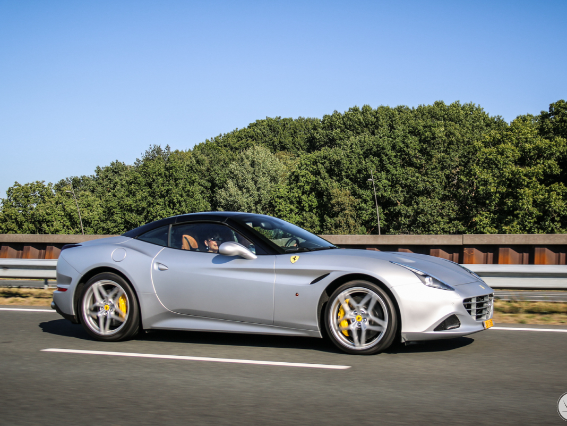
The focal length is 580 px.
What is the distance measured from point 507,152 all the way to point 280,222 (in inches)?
1678

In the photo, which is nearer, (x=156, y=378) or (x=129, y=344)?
(x=156, y=378)

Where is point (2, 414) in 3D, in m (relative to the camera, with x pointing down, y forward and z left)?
(1.25, 3.64, 1.74)

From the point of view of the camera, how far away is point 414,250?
12.0 metres

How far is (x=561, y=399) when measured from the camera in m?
3.75

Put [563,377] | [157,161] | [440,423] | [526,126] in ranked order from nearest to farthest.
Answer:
[440,423] → [563,377] → [526,126] → [157,161]

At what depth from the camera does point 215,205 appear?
7257 centimetres

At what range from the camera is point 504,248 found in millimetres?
11255

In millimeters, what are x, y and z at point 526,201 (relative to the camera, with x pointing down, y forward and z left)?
(-829, 42815, -18099)

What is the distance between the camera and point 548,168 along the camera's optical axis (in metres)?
43.7

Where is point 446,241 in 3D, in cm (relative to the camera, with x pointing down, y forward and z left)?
(58, 1168, -329)

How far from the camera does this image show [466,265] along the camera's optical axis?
782cm

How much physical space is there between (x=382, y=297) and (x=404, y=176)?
172 feet

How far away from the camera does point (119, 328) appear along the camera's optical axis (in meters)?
6.06

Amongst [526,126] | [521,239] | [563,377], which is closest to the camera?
[563,377]

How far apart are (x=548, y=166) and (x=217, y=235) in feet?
142

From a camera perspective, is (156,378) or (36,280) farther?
(36,280)

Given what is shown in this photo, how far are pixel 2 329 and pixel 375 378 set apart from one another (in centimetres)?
466

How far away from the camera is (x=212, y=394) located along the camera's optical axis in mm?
4015

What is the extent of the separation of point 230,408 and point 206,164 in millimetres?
77577

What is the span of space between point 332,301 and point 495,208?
43907mm

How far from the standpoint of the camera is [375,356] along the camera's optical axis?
5132mm

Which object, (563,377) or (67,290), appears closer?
(563,377)
